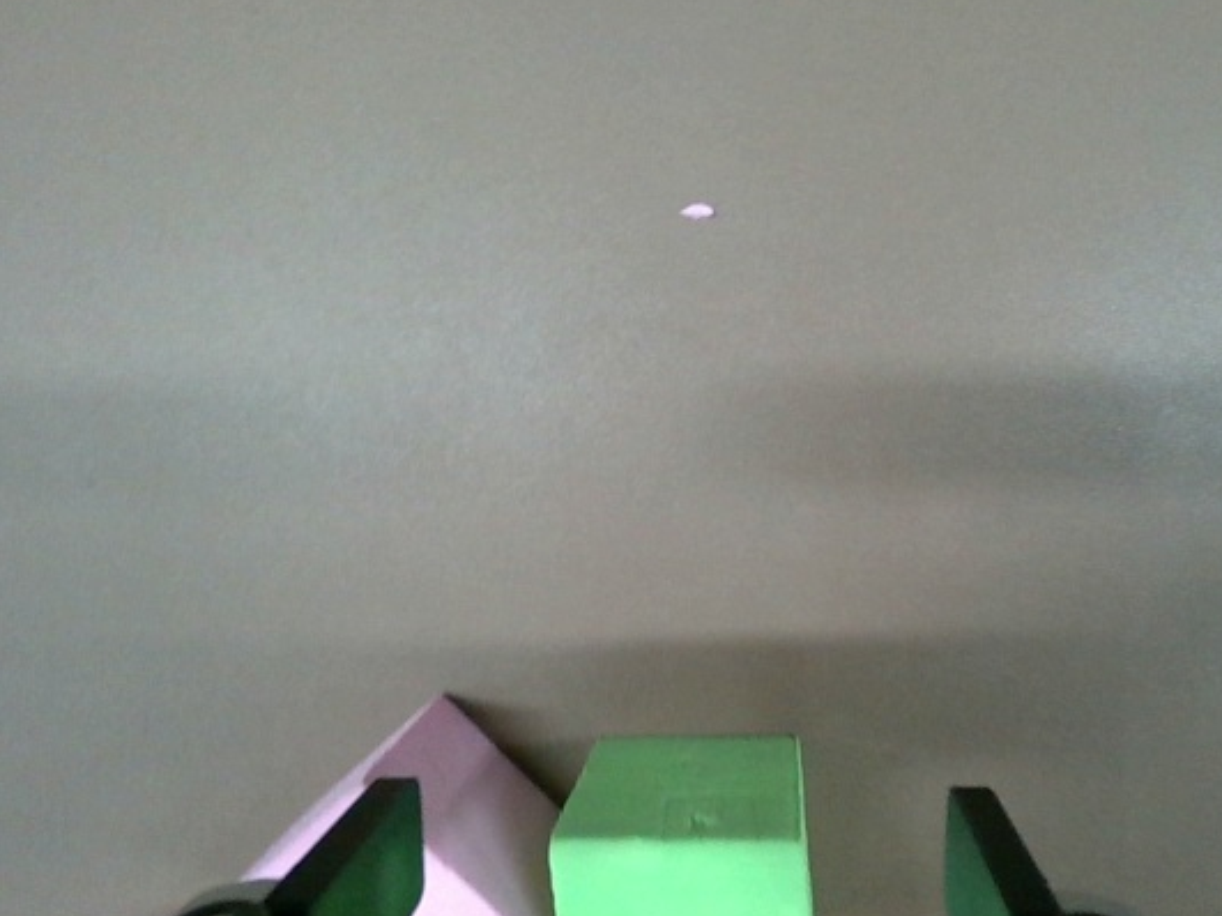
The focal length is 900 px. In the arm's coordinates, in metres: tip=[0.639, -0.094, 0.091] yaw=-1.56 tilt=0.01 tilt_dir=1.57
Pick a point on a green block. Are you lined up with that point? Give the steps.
Green block: at (680, 871)
Going straight down, the gripper lands at: (710, 679)
Error right in the image ≈ -0.005 m
Error up in the image ≈ -0.028 m
Image right, in the arm's axes = (cos(yaw), sin(yaw)) = (cos(-1.56), sin(-1.56)) = (0.011, -1.000)
Image up, in the arm's axes = (-sin(yaw), cos(yaw)) = (1.000, 0.011)
Move = error right × image right + error up × image up = -0.005 × (0.011, -1.000) + (-0.028) × (1.000, 0.011) = (-0.028, 0.005) m
Goal = tip + move = (0.639, -0.094) + (-0.028, 0.005) = (0.611, -0.089) m
Distance to move = √((-0.028)² + 0.005²) = 0.028 m
Lined up (within 0.02 m)? 0.028 ≥ 0.02, so no
